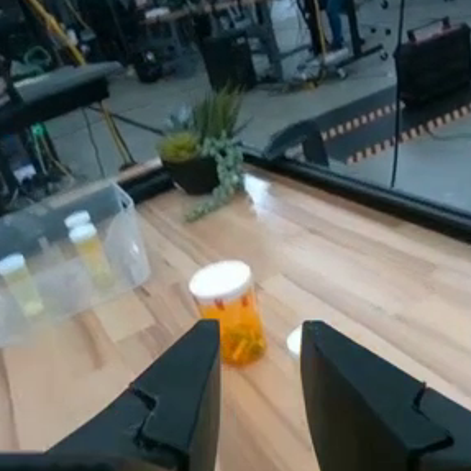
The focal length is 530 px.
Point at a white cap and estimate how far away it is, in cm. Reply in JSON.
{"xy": [222, 279], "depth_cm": 38.2}
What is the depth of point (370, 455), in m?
0.072
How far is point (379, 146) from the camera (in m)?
2.936
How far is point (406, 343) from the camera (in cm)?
37.2
